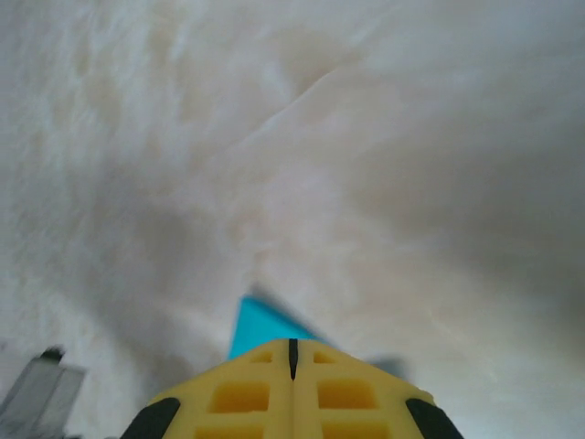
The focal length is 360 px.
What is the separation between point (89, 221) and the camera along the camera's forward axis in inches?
12.17

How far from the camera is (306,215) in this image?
0.155 metres

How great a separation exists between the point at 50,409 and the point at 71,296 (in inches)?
9.15

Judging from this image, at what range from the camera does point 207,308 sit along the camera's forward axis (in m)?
0.202

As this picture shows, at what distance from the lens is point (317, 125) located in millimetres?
150

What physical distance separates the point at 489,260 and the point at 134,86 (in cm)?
24.7

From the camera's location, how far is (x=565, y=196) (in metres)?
0.097

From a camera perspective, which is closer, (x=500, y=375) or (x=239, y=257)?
(x=500, y=375)

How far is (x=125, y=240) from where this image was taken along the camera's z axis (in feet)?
0.868

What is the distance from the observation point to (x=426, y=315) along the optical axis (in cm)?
12.3

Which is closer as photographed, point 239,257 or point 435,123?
point 435,123

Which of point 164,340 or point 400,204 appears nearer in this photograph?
point 400,204

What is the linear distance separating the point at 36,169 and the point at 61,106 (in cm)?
10.2

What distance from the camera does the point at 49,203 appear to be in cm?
37.7

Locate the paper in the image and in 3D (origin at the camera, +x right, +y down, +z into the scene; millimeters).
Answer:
(260,331), at (-15, 51, 169)

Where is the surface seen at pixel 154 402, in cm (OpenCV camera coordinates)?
(-2.4, 3.2, 6.3)

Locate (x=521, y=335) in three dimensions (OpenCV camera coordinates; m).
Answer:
(0.067, 0.033, 0.104)

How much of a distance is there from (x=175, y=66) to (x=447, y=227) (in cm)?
18.6
